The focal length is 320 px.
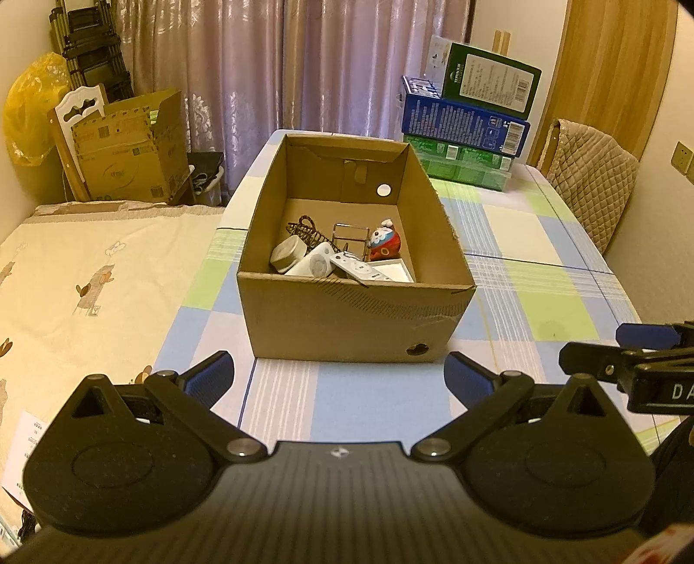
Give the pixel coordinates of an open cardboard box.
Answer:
(347, 321)

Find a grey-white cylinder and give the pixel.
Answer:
[289,254]

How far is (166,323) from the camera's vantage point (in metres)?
0.686

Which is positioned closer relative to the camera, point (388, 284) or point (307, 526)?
point (307, 526)

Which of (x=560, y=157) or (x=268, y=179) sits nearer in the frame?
(x=268, y=179)

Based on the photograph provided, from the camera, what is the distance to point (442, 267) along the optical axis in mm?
357

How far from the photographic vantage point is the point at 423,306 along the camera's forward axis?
0.288 meters

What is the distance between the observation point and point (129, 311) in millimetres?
697

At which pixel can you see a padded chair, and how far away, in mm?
[592,182], 769 mm

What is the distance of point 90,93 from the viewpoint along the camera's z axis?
3.084ft

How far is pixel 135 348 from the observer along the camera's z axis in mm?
627

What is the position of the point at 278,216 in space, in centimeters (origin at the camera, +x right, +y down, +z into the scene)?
(-9.6, -9.2, 49.8)

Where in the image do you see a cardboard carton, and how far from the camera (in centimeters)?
(130, 152), 94.7 centimeters

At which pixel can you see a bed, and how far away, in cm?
(87,277), 76.1 cm

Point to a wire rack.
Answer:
(349,236)

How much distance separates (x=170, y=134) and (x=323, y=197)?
86.4 centimetres

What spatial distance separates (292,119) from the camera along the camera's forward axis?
4.970 feet

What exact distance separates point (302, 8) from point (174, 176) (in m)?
0.953

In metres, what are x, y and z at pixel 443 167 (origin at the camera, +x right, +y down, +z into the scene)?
(0.233, -0.240, 0.671)

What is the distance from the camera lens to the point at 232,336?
369mm

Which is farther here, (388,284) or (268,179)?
(268,179)

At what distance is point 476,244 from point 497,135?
26.8cm

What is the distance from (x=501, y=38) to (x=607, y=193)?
0.682 meters
